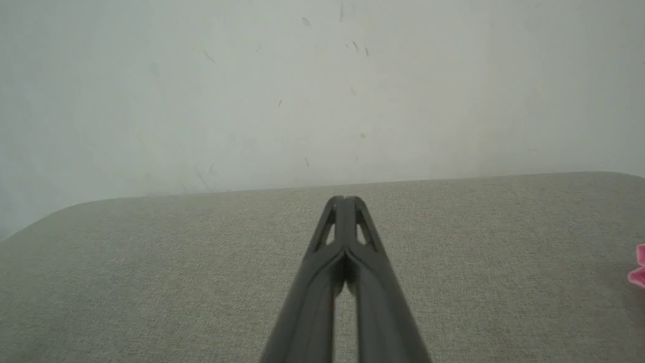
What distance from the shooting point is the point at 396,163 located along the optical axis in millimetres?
594

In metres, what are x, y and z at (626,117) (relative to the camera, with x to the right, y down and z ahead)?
(0.511, -0.106, 0.455)

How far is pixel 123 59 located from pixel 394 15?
1.749ft

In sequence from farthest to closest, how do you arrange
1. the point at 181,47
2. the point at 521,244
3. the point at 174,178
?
1. the point at 174,178
2. the point at 181,47
3. the point at 521,244

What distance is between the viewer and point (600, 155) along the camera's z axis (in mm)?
494

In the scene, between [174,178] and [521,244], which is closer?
[521,244]

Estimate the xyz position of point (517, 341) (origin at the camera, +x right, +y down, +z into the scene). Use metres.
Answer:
(0.141, 0.116, 0.212)

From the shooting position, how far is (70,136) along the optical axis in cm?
75.2

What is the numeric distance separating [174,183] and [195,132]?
0.16 metres

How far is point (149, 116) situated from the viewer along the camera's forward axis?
67.1 cm

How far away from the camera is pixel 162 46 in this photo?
0.58 meters

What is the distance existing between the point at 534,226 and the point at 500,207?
0.05 metres

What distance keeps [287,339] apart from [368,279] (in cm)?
2.2

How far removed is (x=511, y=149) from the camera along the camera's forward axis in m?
0.53

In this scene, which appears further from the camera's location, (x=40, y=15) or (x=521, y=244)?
(x=40, y=15)

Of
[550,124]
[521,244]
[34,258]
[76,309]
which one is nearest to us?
[521,244]

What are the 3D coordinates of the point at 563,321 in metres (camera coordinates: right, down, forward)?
(0.182, 0.107, 0.217)

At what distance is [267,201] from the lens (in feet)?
1.58

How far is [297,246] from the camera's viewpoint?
0.35 m

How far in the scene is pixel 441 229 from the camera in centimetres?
33.4

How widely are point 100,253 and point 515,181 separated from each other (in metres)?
0.57

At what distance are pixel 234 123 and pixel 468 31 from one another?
0.46m

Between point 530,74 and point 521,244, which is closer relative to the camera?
point 521,244
